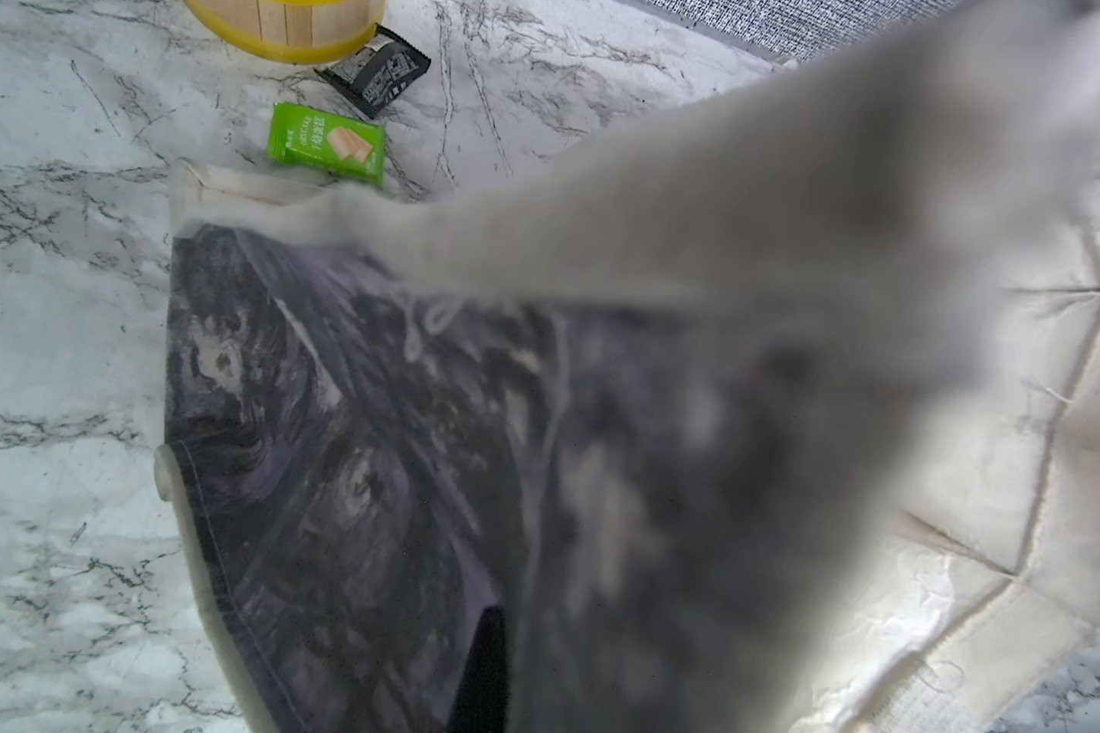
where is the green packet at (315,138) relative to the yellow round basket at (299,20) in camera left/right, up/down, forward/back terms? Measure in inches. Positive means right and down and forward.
(0.4, 3.1, 0.2)

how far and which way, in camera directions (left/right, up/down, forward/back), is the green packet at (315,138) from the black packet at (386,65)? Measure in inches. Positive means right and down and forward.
(-1.8, 2.6, -1.3)

